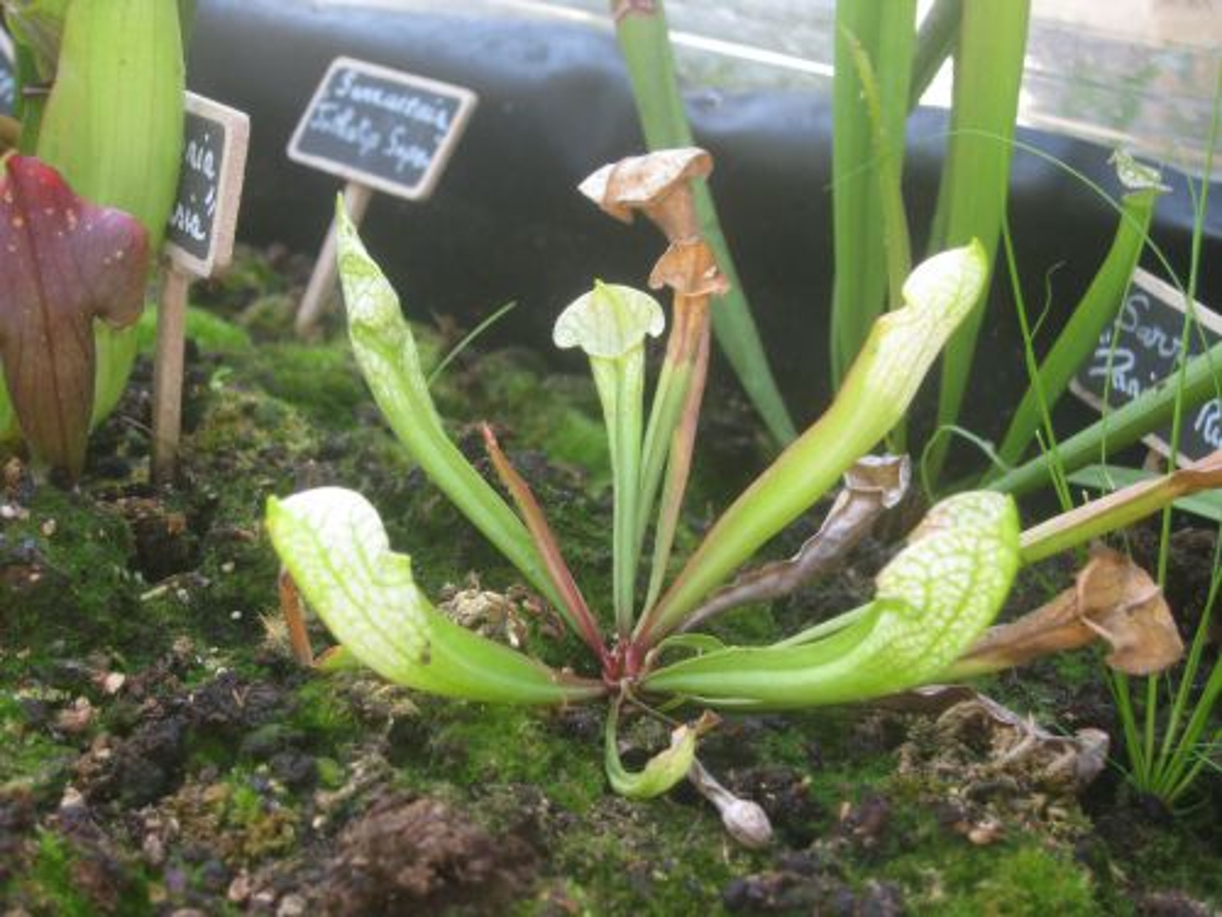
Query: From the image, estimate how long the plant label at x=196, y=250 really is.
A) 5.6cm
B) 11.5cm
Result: B
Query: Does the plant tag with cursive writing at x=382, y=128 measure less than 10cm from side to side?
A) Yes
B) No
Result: A
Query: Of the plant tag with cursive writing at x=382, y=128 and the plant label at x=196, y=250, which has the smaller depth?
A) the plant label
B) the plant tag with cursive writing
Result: A
